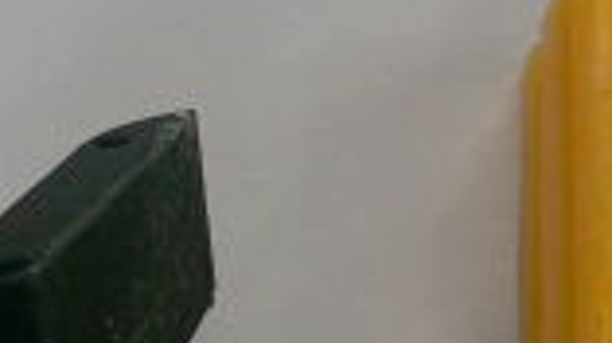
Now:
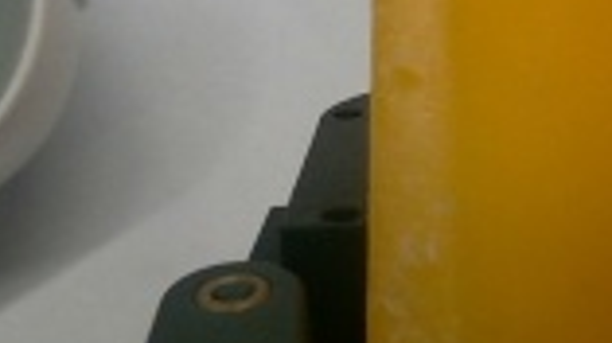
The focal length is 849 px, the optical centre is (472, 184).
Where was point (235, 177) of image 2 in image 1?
out of view
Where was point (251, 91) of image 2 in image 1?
out of view
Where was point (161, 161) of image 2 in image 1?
out of view
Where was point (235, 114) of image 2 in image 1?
out of view
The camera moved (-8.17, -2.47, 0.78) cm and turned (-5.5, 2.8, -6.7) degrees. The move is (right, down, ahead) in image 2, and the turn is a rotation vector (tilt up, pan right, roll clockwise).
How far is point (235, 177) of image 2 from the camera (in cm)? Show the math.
Same point in image 1: out of view, so can't triangulate
Estimated depth ≈ 18.3 cm
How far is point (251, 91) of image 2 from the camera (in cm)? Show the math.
Same point in image 1: out of view, so can't triangulate
Estimated depth ≈ 18.8 cm
